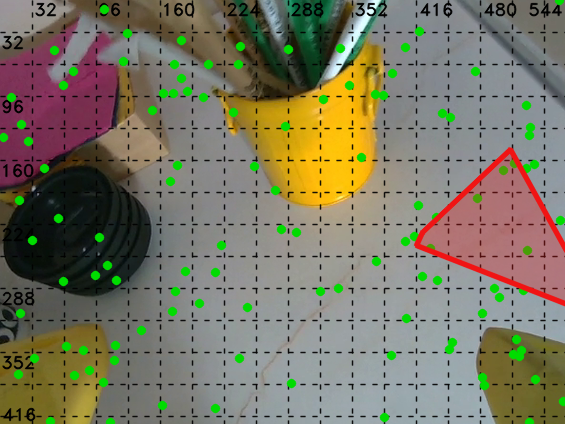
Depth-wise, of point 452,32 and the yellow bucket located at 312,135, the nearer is the yellow bucket located at 312,135.
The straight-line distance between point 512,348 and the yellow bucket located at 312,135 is 16.2 centimetres.
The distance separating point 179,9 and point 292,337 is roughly 19.8 centimetres.
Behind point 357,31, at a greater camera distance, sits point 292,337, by 7.9 centimetres.
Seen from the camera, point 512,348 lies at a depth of 8.0 centimetres.
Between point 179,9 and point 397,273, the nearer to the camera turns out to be point 179,9.
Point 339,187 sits 27.3 centimetres from the camera.
